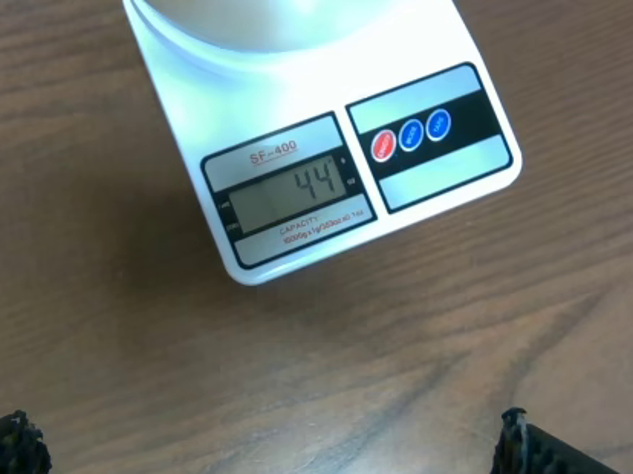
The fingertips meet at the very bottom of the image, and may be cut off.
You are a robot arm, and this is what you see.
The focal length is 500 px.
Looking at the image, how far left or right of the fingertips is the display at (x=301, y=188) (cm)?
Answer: Right 1.5 centimetres
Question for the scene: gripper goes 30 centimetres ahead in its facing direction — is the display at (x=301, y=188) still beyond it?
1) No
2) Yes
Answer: 1)
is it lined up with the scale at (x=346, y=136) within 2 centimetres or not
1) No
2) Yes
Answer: 1)
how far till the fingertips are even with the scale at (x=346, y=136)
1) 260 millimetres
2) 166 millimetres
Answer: 2)
